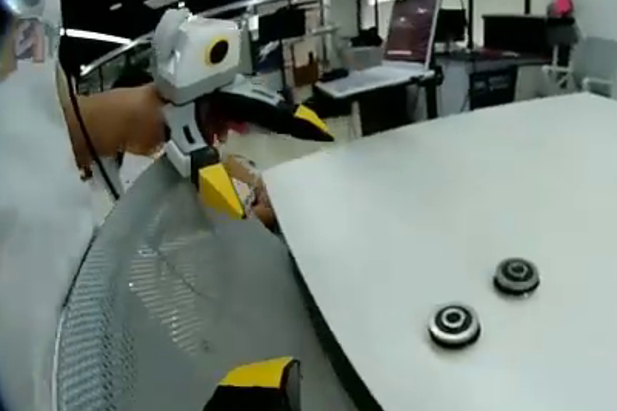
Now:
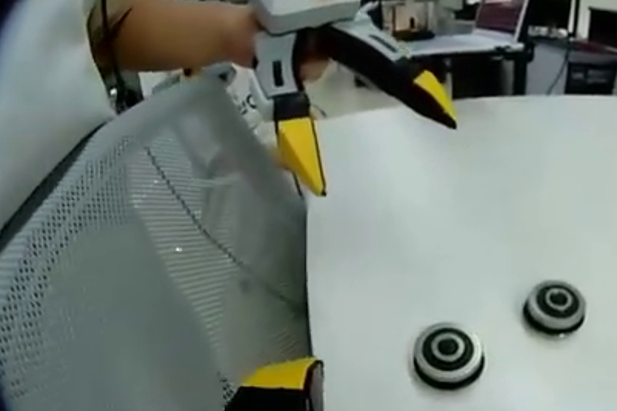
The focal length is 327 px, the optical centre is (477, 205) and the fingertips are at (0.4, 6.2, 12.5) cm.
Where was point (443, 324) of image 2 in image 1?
[446, 303]
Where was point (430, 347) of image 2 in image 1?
[440, 319]
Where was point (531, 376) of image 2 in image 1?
[515, 327]
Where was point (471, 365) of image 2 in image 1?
[472, 328]
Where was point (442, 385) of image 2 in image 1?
[453, 346]
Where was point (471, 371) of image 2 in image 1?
[473, 332]
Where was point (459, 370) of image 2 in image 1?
[464, 333]
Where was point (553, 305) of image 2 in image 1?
[515, 274]
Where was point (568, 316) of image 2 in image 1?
[527, 280]
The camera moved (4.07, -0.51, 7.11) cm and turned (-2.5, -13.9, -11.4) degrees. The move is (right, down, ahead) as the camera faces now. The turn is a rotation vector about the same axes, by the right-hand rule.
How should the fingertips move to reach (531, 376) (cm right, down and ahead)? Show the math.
Same point in image 1: (515, 327)
Lens distortion: too large to triangulate
Depth by eye ≈ 18.5 cm
Right of the camera ≈ 3.4 cm
Down from the camera ≈ 10.8 cm
Offset = (right, down, depth) − fingertips = (3.4, 10.8, 18.5) − (0.4, 6.2, 12.5) = (3.0, 4.6, 6.0) cm
Would closing now pinch that exact spot? no
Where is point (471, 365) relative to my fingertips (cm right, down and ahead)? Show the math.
Same point in image 1: (472, 328)
Lens distortion: noticeable, but triangulation still works here
Corrected for the turn = (472, 328) rotated by (2.5, 13.9, 11.4) degrees = (528, 318)
Shift in x = 528 − 471 = 57 px
Pixels from centre = 528 − 477 = 51 px
Depth = (focal length × move right − pixels from centre × move ahead) ÷ shift = (327 × 4.07 − 51 × 7.11) ÷ 57 = (1330.89 − 362.61) ÷ 57 = 968.28 ÷ 57 = 17.0 cm
Right of the camera ≈ -0.4 cm
Down from the camera ≈ 9.1 cm
Offset = (right, down, depth) − fingertips = (-0.4, 9.1, 17.0) − (0.4, 6.2, 12.5) = (-0.8, 2.9, 4.5) cm
Would closing now pinch that exact spot? no
